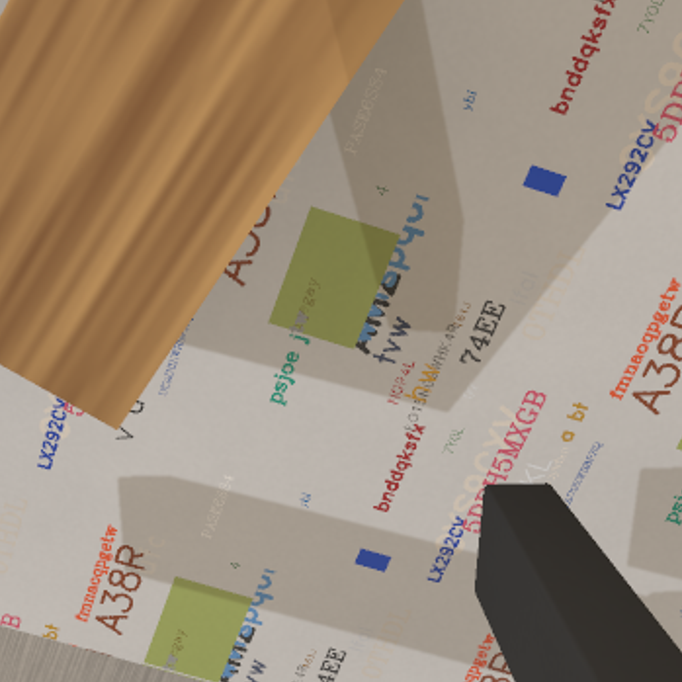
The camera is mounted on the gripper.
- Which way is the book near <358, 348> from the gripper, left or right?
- right
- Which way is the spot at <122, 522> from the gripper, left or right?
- left
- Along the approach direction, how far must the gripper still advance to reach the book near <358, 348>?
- 1.6 centimeters
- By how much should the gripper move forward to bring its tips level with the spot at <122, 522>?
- 1.8 centimeters
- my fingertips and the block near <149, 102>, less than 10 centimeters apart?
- yes
